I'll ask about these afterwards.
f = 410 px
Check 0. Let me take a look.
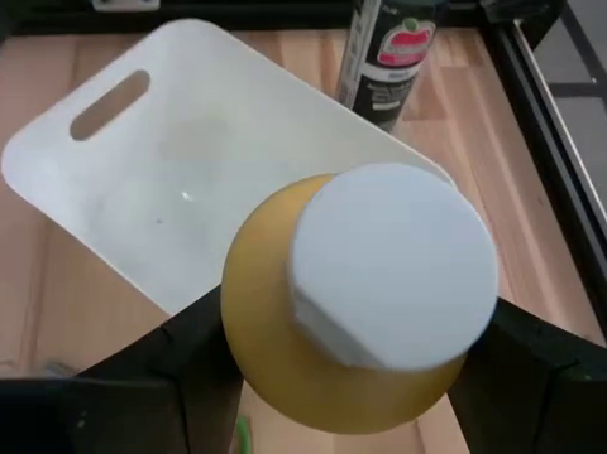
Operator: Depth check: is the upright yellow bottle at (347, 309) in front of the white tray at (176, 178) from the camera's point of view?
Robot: Yes.
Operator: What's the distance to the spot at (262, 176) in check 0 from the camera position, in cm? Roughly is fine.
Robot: 28 centimeters.
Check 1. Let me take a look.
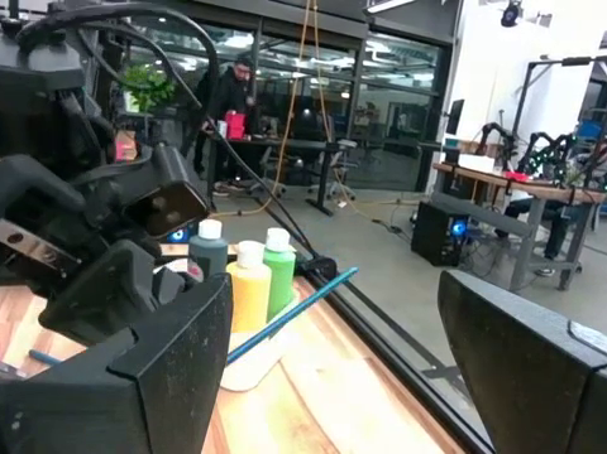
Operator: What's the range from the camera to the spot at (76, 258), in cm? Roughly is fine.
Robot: 21 centimeters.
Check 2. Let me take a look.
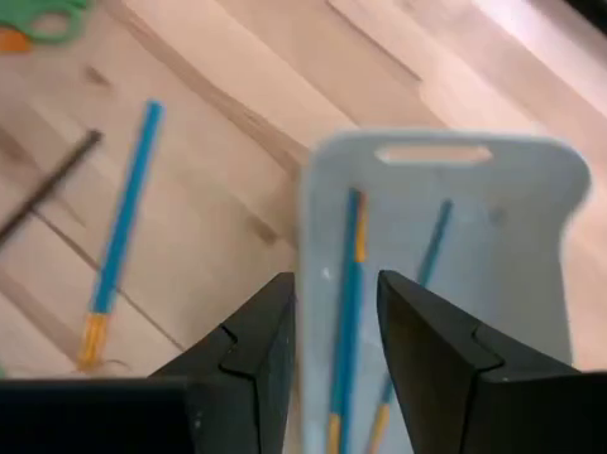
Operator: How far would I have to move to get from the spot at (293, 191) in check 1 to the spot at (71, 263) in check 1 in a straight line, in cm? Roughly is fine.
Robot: 513 centimeters.
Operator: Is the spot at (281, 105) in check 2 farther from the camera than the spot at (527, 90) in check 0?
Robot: No.
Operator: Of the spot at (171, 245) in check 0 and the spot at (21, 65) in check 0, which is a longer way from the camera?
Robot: The spot at (21, 65) in check 0.
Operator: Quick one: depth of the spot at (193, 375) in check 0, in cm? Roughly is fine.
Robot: 6 centimeters.
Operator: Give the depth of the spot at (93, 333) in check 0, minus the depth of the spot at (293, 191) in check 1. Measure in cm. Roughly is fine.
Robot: -507 centimeters.
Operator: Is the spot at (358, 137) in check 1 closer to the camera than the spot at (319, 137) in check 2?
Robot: No.
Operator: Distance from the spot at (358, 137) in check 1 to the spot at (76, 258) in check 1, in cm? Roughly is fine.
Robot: 548 centimeters.
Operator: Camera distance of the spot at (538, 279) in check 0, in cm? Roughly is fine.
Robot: 28 centimeters.
